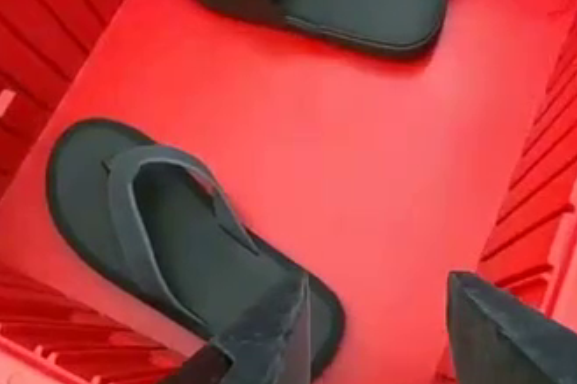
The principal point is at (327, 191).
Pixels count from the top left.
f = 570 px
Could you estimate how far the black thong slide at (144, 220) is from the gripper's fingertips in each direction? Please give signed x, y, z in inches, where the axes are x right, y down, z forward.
(-6.0, 0.1, 13.0)

